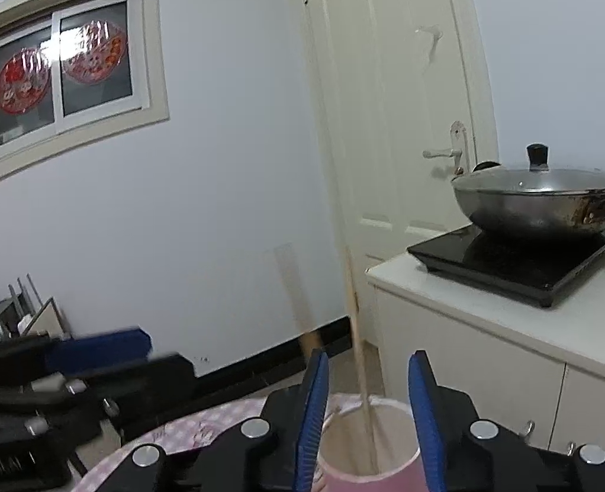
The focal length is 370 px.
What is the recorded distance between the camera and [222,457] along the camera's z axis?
0.066 m

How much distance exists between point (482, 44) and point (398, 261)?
635 mm

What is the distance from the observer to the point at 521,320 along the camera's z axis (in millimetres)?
382

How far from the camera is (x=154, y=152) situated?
1.449m

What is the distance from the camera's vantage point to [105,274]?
1.435m

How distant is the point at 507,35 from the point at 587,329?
29.47 inches

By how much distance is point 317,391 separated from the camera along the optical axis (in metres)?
0.097

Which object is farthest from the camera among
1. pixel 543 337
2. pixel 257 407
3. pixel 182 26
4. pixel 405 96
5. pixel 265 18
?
pixel 265 18

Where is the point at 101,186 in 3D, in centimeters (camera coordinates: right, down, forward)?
(-86.7, -26.0, 138.2)

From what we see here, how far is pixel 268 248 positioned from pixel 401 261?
109.6cm

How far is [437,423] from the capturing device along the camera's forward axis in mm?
75

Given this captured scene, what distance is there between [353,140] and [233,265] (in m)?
0.765

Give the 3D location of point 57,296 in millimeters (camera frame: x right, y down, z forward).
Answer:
(-1103, 195, 1347)

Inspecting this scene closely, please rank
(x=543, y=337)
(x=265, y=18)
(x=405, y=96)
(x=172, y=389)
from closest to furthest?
(x=172, y=389), (x=543, y=337), (x=405, y=96), (x=265, y=18)

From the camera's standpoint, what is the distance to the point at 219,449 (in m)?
0.069

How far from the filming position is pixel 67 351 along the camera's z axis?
0.151 metres

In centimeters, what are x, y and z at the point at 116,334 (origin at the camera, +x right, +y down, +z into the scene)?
(-10.0, 4.4, 17.2)

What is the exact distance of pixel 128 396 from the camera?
0.356 feet

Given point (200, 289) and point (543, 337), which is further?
point (200, 289)

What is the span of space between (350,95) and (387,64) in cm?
27.3

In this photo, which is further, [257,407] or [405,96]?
[405,96]

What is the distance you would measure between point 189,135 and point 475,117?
3.764 feet

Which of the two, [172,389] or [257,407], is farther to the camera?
[257,407]
